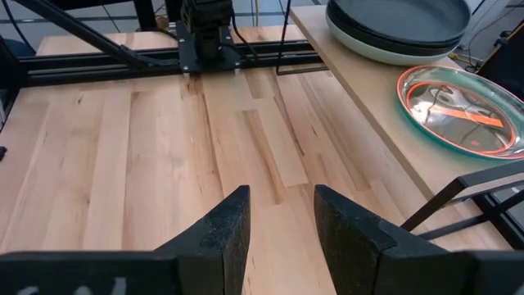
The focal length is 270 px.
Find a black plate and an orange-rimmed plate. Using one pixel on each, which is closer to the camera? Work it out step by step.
Black plate: at (417, 23), depth ≈ 37.8 cm
Orange-rimmed plate: at (459, 106), depth ≈ 32.4 cm
Compare the depths: 32.4 < 37.8
Closer to the camera: orange-rimmed plate
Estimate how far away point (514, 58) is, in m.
1.857
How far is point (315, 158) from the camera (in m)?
0.451
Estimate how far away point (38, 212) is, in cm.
35.2
